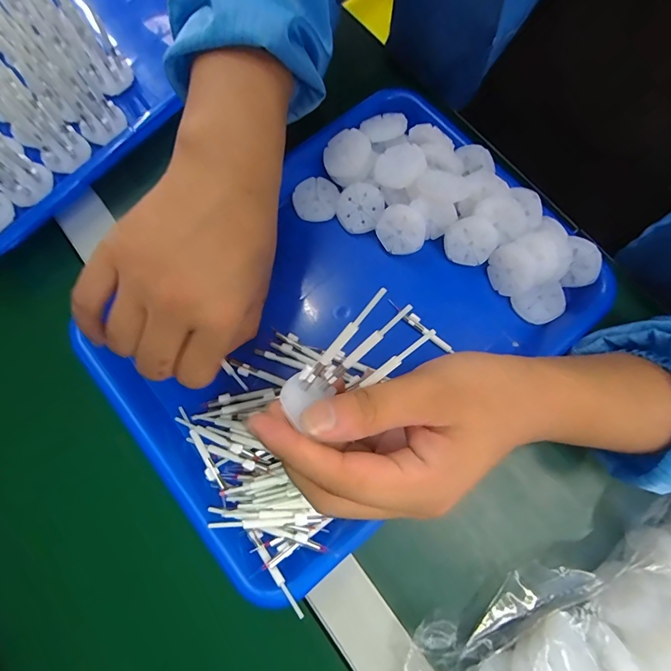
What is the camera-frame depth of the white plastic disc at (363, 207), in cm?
30.9
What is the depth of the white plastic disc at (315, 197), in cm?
31.8
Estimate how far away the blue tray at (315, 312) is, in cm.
28.3
